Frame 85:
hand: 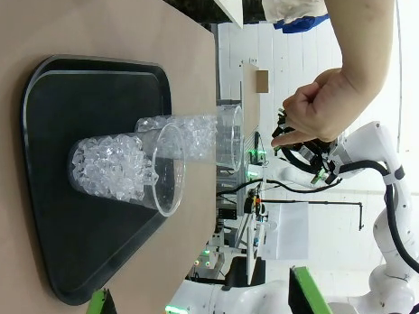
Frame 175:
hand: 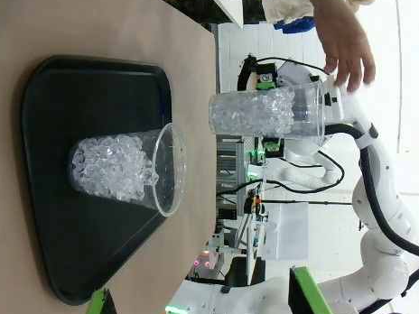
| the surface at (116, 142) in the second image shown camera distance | 305 mm |
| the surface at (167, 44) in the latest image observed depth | 553 mm |
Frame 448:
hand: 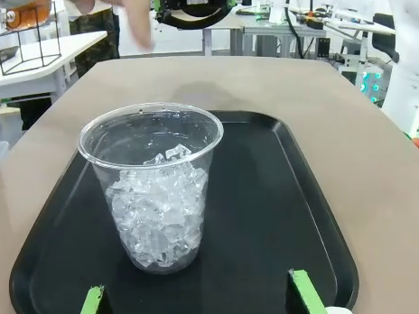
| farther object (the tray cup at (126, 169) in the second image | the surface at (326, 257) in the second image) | The surface at (326, 257) in the second image |
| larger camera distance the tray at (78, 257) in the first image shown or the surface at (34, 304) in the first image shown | The tray at (78, 257) in the first image shown |
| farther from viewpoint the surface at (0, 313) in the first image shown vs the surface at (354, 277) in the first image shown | The surface at (354, 277) in the first image shown |
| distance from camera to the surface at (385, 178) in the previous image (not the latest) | 577 mm |
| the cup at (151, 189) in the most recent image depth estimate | 185 mm |
